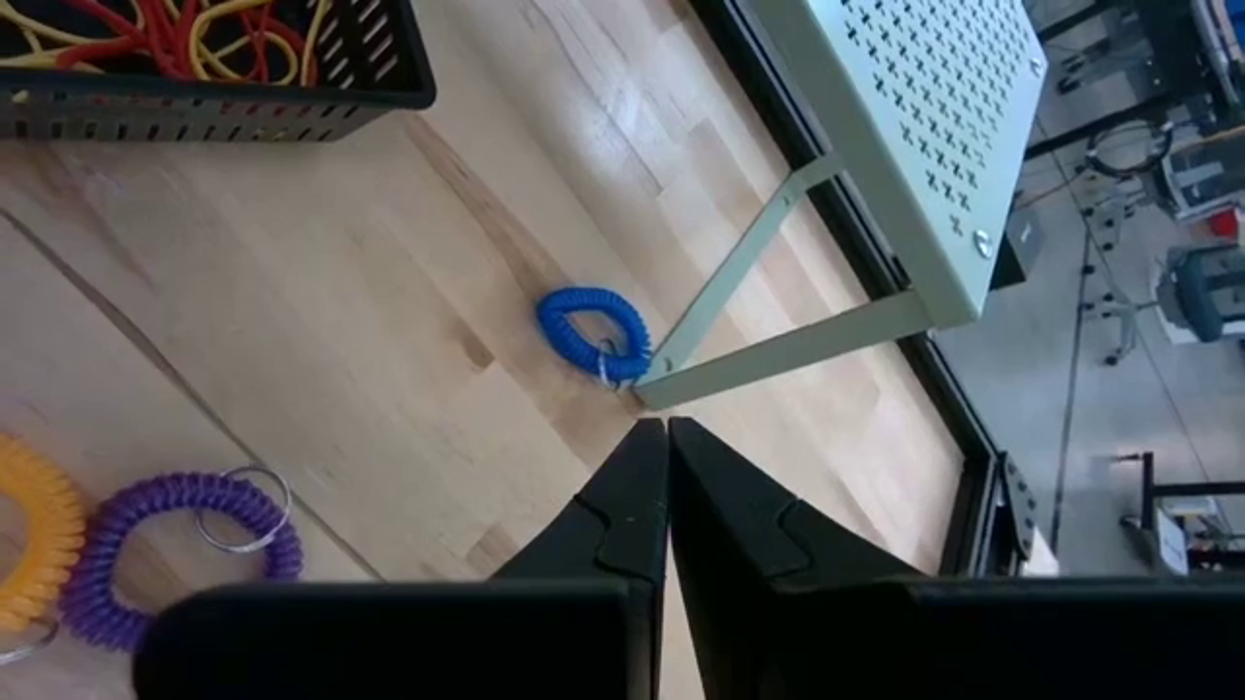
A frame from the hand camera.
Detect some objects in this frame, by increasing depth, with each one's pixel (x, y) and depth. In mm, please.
yellow coiled keychain: [53, 512]; 152 mm
purple coiled keychain: [90, 611]; 152 mm
perforated metal stand: [924, 111]; 195 mm
black plastic basket: [372, 57]; 209 mm
blue coiled keychain: [553, 310]; 268 mm
office chair: [1201, 288]; 3895 mm

